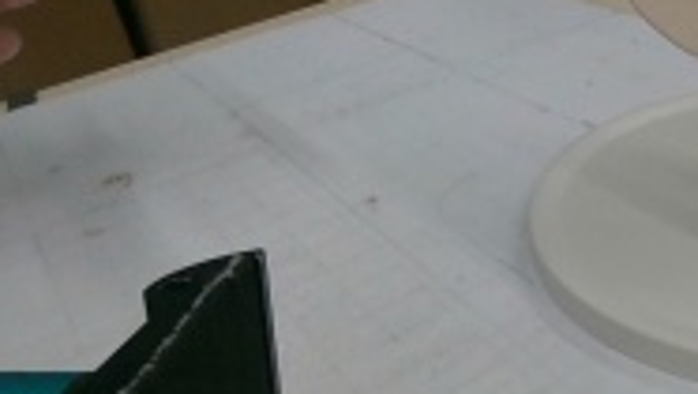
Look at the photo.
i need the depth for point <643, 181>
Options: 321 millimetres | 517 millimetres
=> 321 millimetres
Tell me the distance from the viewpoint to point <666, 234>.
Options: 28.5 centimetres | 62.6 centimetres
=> 28.5 centimetres
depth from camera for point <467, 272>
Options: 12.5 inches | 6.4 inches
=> 12.5 inches
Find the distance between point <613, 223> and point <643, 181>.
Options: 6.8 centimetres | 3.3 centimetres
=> 3.3 centimetres
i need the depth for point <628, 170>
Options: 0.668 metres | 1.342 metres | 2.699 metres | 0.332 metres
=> 0.332 metres
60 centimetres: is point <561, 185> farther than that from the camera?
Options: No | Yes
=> No
